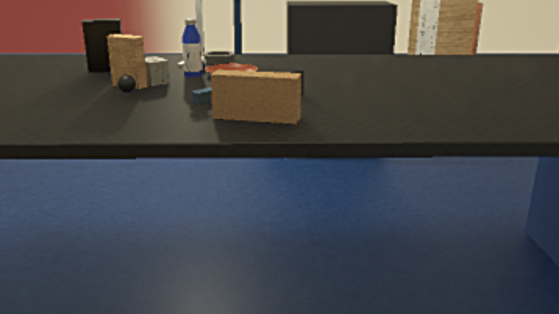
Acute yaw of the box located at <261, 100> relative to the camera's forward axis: 79°
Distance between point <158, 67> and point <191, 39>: 13 centimeters
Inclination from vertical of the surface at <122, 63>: 0°
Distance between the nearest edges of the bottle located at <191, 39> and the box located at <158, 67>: 7 centimeters
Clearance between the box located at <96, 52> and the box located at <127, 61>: 15 centimeters
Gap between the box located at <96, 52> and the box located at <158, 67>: 14 centimeters
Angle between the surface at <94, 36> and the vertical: 0°
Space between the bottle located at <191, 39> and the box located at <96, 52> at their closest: 19 centimeters
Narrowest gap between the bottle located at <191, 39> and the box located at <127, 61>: 14 centimeters
